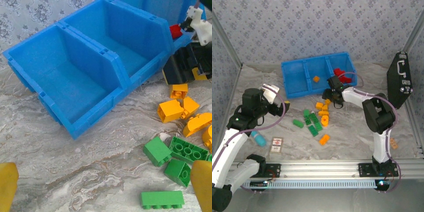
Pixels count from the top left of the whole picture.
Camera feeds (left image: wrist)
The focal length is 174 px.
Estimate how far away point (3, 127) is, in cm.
40.6
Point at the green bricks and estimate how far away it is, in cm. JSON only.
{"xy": [162, 200], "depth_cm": 26.7}
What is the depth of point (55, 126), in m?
0.394
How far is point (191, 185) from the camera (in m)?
0.301
